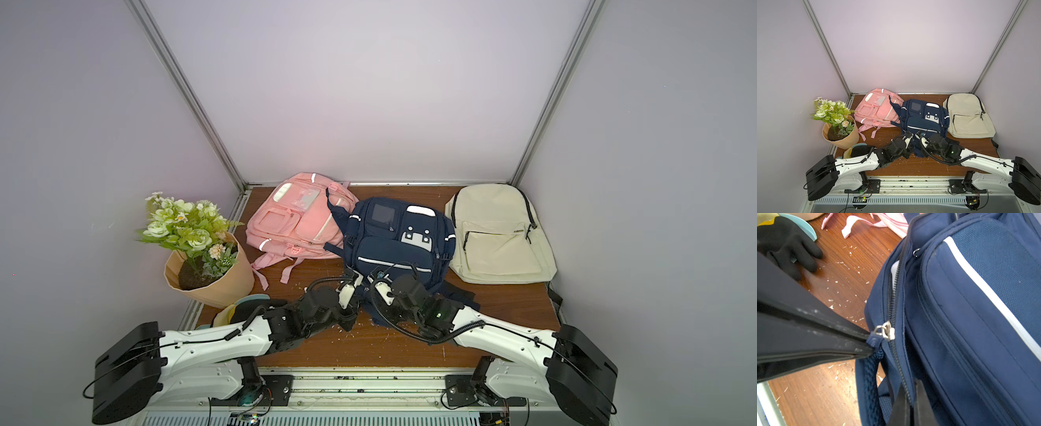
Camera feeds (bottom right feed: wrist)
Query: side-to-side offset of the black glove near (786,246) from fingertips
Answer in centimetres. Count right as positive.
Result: -23
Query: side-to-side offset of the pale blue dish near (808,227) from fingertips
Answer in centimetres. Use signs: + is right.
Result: -21
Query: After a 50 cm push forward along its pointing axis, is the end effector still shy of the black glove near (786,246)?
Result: no
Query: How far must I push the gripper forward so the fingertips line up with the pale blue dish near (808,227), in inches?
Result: 10
